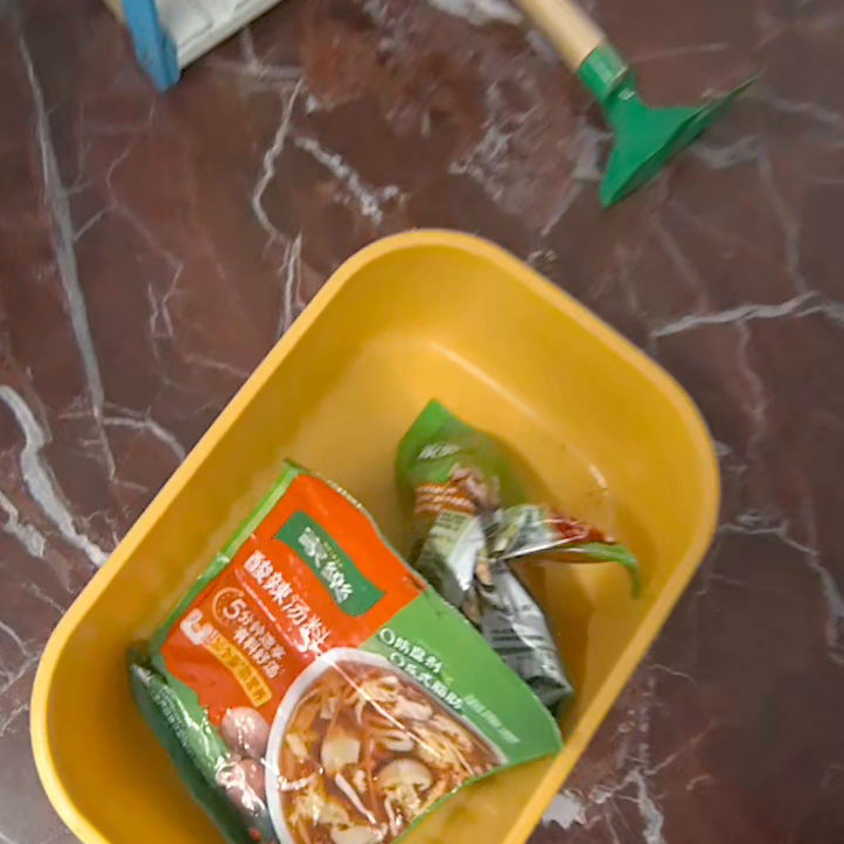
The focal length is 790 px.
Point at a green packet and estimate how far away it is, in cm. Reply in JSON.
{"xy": [330, 703], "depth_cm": 30.7}
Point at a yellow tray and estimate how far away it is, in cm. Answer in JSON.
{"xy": [431, 319], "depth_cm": 33.2}
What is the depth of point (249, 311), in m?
0.358
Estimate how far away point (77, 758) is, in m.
0.270
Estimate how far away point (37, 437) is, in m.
0.344
